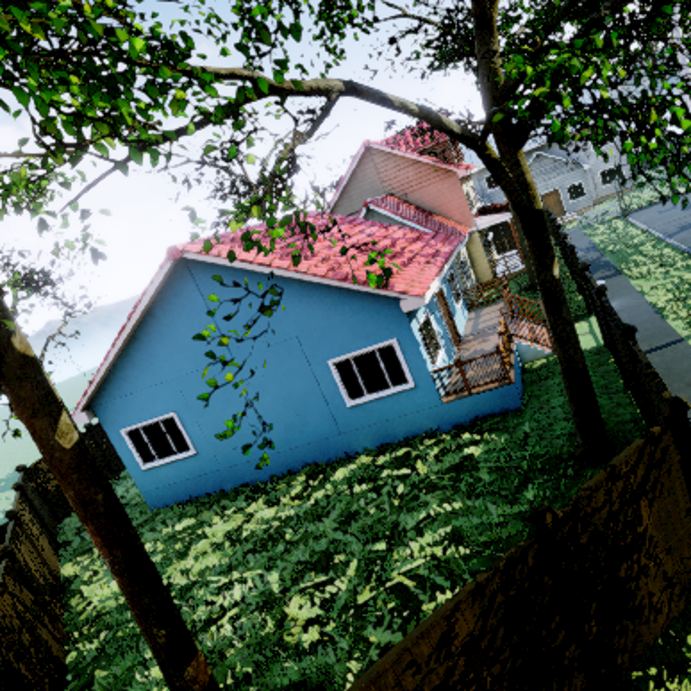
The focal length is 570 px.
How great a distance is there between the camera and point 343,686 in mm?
8249

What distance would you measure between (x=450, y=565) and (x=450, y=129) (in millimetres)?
7440

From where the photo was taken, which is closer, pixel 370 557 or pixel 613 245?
pixel 370 557

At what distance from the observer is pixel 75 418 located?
18.0 m

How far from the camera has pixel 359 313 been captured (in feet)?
48.6

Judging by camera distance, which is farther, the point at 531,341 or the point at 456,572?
the point at 531,341

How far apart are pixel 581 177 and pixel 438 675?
45.3m

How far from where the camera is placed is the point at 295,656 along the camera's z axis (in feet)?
31.2

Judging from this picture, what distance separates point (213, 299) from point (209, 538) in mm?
10285

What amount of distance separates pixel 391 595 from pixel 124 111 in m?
8.01

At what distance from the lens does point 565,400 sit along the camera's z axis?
45.2ft

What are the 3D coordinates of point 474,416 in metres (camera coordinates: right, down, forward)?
(3.46, 1.92, 14.79)

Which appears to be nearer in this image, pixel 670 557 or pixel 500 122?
pixel 670 557

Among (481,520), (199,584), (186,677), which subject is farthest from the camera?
(199,584)

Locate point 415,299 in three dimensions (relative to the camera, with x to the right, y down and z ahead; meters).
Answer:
(1.78, -1.12, 13.97)

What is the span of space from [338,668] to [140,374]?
11.2 meters

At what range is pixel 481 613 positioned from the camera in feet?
17.5

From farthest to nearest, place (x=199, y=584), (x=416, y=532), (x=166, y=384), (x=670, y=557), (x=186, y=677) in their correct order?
(x=166, y=384) → (x=199, y=584) → (x=416, y=532) → (x=186, y=677) → (x=670, y=557)

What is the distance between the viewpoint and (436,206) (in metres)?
30.9

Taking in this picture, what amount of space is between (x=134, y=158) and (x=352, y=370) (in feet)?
36.0

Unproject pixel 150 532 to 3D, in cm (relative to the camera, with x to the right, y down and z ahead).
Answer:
(-532, 529, 1675)

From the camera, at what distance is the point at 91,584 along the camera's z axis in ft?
49.4

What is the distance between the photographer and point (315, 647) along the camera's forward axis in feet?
30.4
